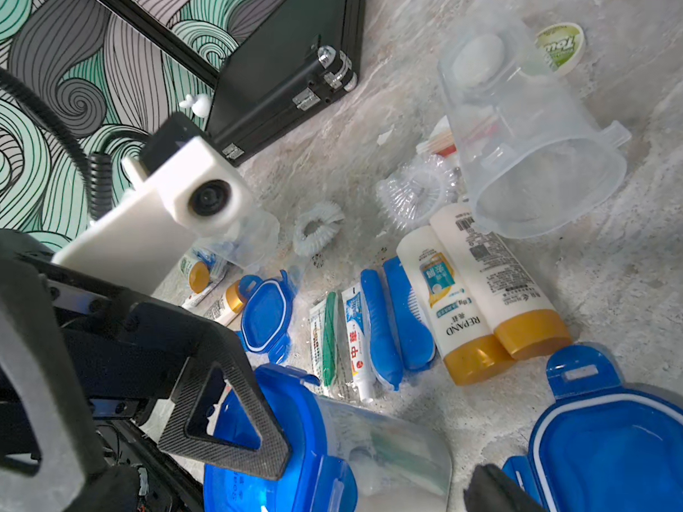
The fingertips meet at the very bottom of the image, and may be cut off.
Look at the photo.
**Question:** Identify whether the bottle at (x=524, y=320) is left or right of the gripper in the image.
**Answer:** My answer: right.

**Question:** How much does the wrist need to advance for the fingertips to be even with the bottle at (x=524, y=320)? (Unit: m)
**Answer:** Something like 0.14 m.

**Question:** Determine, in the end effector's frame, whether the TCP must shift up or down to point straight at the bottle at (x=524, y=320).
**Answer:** It's down.

